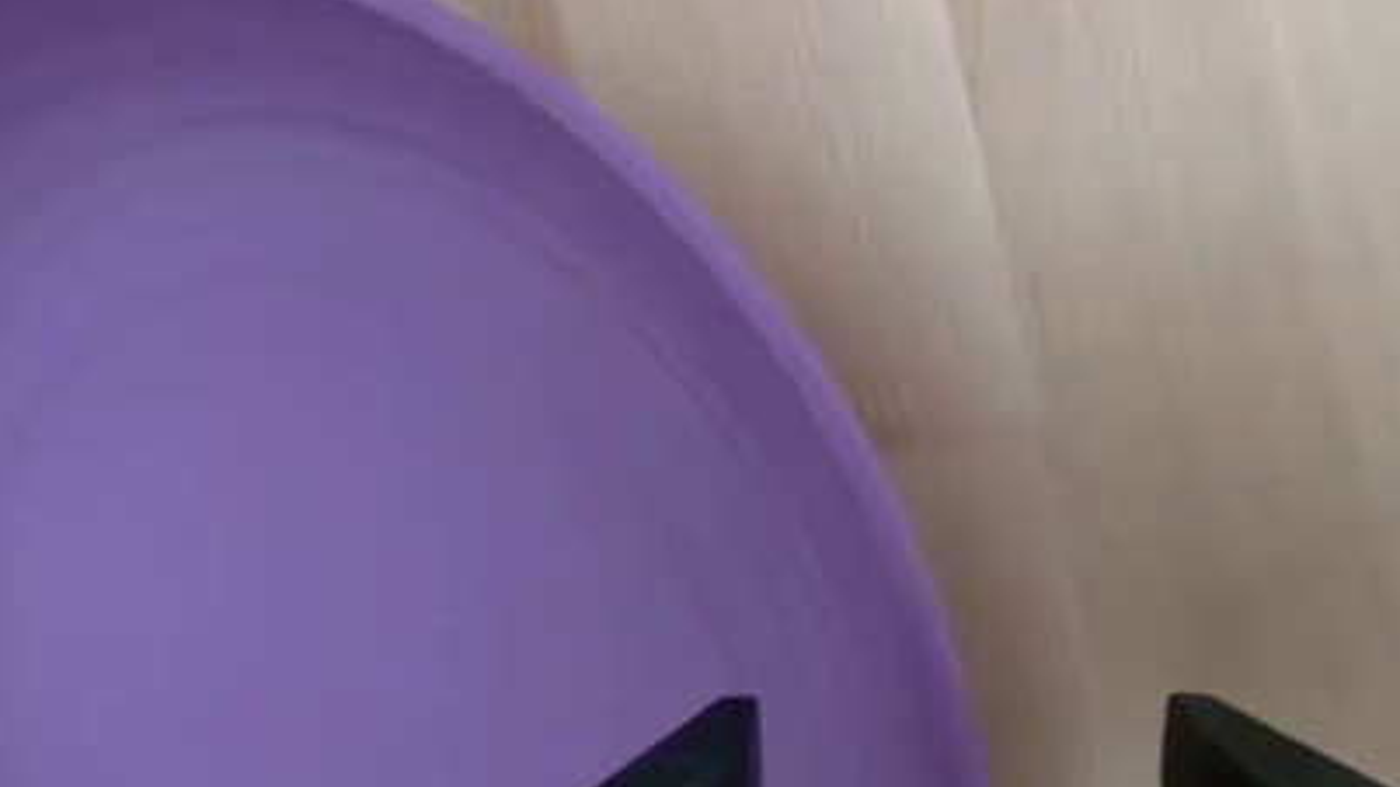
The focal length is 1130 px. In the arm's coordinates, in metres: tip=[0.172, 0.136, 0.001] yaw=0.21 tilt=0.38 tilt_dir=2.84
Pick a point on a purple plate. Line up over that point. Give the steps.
Purple plate: at (325, 478)
Going straight down, the gripper lands at: (1018, 682)
Error right in the picture ≈ -0.083 m
Error up in the picture ≈ 0.022 m
Picture right, in the arm's axes = (cos(yaw), sin(yaw)) = (cos(0.21), sin(0.21)) = (0.978, 0.208)
Picture up, in the arm's axes = (-sin(yaw), cos(yaw)) = (-0.208, 0.978)
Move = error right × picture right + error up × picture up = -0.083 × (0.978, 0.208) + 0.022 × (-0.208, 0.978) = (-0.086, 0.004) m
Target = tip + move = (0.172, 0.136) + (-0.086, 0.004) = (0.086, 0.140) m
Length of the move = √((-0.086)² + 0.004²) = 0.086 m
Already lined up (within 0.02 m)? 0.086 ≥ 0.02, so no
